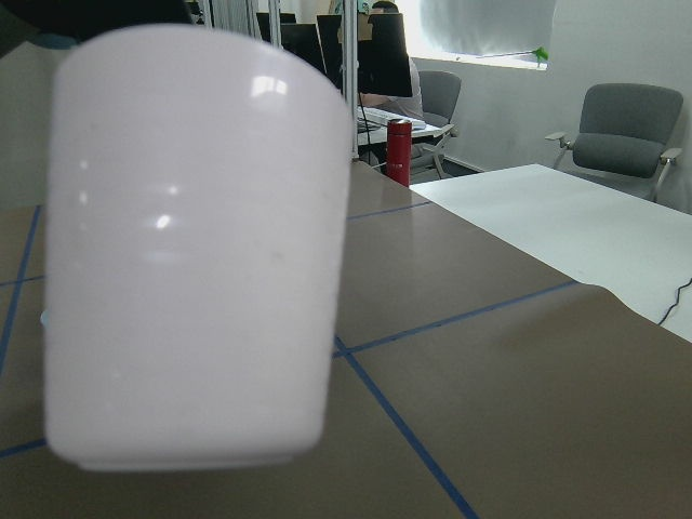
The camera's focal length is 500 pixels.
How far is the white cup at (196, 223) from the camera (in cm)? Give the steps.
True size: about 11.0 cm
Endpoints: (186, 468), (205, 29)
Apparent size = sqrt((205 - 186)^2 + (468 - 29)^2) = 439 px
Depth = focal length * true size / apparent size = 500 * 11.0 / 439 = 12.5 cm
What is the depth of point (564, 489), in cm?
44.8
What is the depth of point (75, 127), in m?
0.127
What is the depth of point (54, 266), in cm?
12.9
